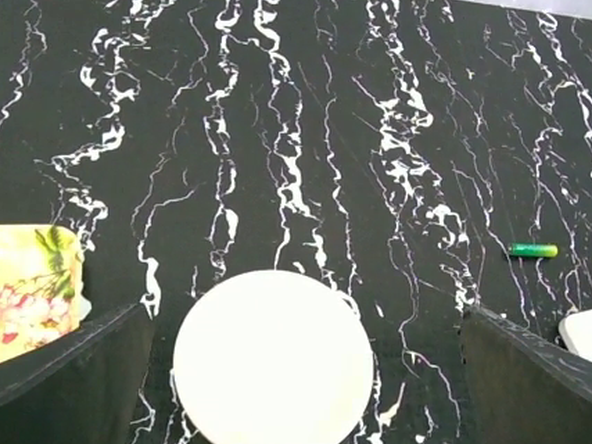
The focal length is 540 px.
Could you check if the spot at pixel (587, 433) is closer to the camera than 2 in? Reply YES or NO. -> NO
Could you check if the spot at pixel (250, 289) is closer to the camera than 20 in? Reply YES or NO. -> YES
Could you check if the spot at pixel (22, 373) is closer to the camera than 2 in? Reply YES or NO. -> NO
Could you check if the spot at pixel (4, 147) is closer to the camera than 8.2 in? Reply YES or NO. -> NO
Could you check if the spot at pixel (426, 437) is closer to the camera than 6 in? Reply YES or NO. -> NO
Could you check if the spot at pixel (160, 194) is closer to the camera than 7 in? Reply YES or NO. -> NO
